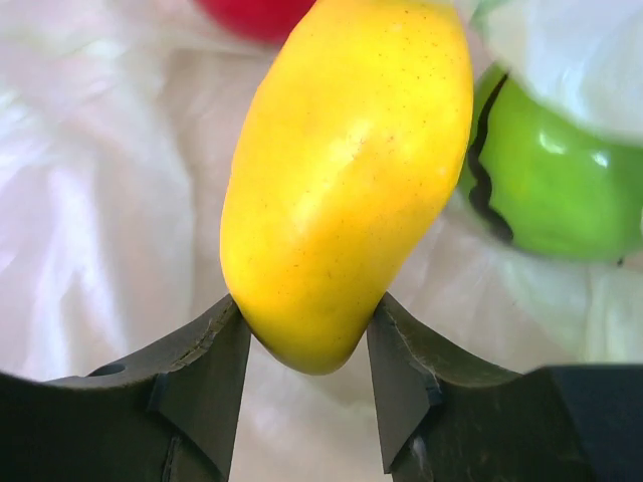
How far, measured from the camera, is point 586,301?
0.18 metres

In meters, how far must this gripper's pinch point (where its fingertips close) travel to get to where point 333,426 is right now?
0.09

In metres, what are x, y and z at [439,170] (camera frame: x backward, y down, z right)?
(-0.101, -0.019, 0.030)

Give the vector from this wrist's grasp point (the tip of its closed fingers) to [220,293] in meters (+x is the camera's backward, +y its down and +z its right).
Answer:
(-0.068, 0.008, -0.051)

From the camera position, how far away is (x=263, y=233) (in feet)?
0.34

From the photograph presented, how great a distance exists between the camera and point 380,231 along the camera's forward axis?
0.10 metres

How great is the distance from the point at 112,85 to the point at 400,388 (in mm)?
242

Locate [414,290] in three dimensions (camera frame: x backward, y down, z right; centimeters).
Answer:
(-19.3, 2.3, 4.4)

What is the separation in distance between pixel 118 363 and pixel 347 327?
6.2cm

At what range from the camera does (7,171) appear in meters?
0.25

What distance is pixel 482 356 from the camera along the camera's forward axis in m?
0.19

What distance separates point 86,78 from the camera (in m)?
0.24

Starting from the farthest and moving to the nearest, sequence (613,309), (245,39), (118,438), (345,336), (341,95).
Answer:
(245,39)
(613,309)
(345,336)
(341,95)
(118,438)

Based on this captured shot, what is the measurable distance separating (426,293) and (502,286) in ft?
0.11

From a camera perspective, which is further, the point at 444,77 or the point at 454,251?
the point at 454,251

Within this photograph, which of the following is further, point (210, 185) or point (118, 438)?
point (210, 185)

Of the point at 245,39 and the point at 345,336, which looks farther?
the point at 245,39

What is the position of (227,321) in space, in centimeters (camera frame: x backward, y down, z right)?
(-10.7, 2.1, -2.6)

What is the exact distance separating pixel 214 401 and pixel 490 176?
148 millimetres

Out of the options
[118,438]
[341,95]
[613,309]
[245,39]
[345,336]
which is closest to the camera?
[118,438]

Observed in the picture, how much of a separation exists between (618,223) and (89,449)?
185 millimetres

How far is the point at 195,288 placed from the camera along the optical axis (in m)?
0.22

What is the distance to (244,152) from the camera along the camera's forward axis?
0.11m

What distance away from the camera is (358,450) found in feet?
0.66

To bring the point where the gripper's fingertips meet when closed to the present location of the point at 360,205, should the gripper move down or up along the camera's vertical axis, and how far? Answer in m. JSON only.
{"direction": "up", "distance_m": 0.029}

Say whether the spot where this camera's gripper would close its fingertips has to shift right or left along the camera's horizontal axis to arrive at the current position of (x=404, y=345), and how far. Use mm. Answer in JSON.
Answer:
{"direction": "right", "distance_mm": 23}

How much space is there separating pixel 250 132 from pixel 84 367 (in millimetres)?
209
